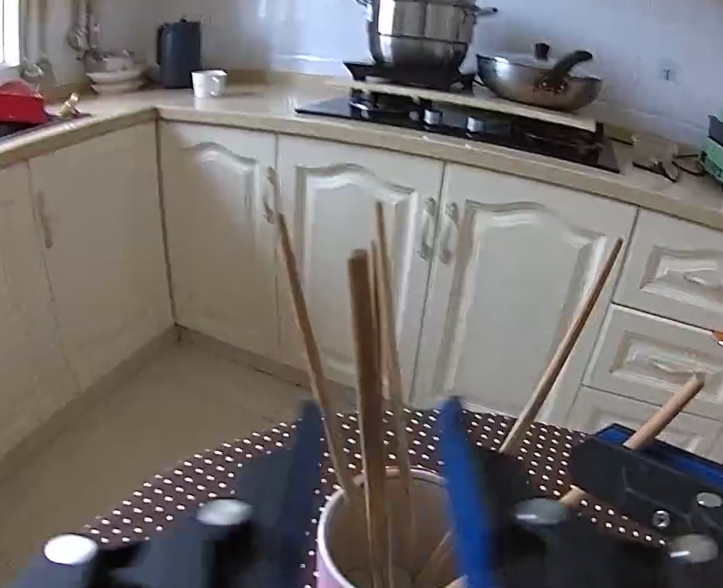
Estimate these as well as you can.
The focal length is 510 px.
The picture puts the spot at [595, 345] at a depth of 104.9 cm.
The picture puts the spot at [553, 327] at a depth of 107.2 cm.
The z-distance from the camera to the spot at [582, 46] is 125.8 cm.
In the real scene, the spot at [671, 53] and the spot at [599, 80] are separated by 39.6 cm, point to point.
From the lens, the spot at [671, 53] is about 115.0 cm away.
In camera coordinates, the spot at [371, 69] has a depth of 116.5 cm.
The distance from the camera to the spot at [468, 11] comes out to 110.9 cm.
